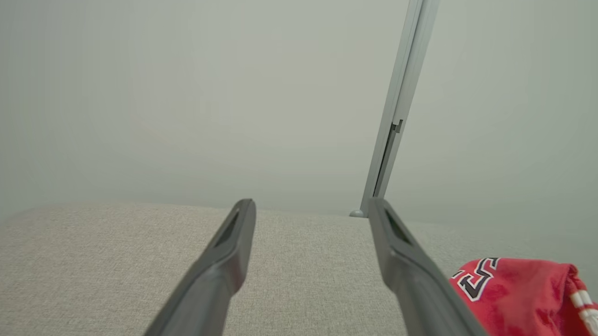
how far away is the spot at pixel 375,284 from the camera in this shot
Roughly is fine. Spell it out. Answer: three hundred nine millimetres
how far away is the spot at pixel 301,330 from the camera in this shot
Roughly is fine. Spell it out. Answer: two hundred forty-six millimetres
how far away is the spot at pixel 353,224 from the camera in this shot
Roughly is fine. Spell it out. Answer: four hundred fifty-one millimetres
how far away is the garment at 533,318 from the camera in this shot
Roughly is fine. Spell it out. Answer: one hundred seventy-seven millimetres
